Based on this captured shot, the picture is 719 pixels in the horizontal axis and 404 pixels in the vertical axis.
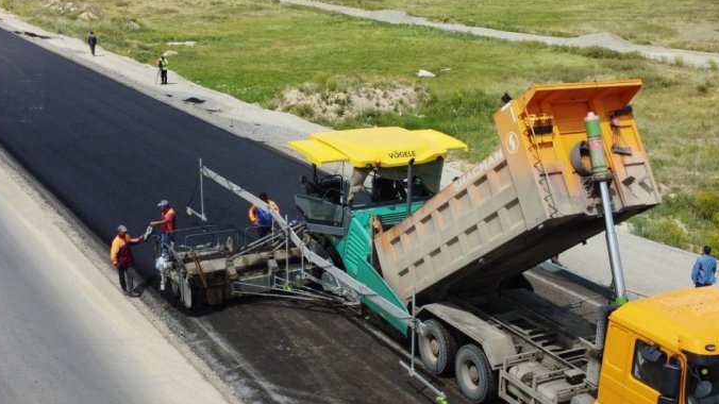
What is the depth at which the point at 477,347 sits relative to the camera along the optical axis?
1186 centimetres

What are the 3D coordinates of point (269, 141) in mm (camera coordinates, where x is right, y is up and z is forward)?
(-2927, 1963, 27877)

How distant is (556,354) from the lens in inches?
447

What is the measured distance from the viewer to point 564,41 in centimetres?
6265

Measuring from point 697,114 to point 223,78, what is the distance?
22351 mm

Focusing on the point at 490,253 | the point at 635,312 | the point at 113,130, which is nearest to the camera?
the point at 635,312

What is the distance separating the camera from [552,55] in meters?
53.8

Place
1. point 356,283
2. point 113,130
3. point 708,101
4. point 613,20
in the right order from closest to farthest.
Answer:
point 356,283
point 113,130
point 708,101
point 613,20

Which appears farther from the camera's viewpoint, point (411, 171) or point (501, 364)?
point (411, 171)

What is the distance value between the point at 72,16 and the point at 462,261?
5815cm

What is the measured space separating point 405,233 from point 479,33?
5590cm

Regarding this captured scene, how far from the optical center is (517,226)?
10691 mm

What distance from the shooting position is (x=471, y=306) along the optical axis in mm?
12672

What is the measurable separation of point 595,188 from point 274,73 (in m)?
36.0

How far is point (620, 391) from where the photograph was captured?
9.32 meters

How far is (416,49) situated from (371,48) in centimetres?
296

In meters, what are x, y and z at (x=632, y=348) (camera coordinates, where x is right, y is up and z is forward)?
(2.98, -1.60, 9.17)

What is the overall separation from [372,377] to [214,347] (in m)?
2.83

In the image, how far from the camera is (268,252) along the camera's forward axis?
15.7 meters

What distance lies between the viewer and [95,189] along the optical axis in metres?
22.2

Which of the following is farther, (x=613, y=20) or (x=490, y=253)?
(x=613, y=20)

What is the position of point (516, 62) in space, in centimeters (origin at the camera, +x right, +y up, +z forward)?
(942, 838, 5060)

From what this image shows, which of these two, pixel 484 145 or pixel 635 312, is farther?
pixel 484 145
